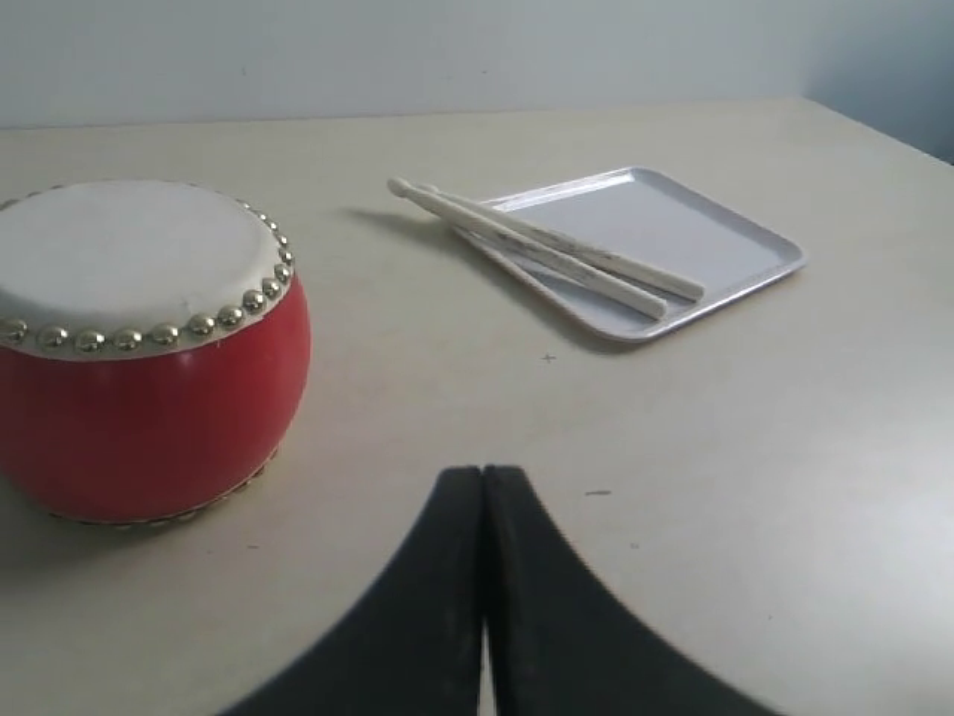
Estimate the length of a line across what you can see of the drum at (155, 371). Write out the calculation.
Real span: about 14.6 cm
Edge pixels: (155, 181), (155, 522)
Apparent span = 522 - 181 = 341 px
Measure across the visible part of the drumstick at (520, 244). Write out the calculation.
Real span: about 22.7 cm
Edge pixels: (388, 183), (665, 312)
Apparent span = sqrt((665 - 388)^2 + (312 - 183)^2) = 306 px
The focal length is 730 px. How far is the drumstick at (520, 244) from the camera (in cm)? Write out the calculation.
Distance from the camera = focal length * real span / apparent span = 730 * 22.7 / 306 = 54.2 cm
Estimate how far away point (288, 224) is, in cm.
52.8
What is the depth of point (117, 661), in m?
0.262
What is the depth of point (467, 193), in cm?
61.8
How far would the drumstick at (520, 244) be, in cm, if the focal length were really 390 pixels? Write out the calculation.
Distance from the camera = focal length * real span / apparent span = 390 * 22.7 / 306 = 28.9 cm
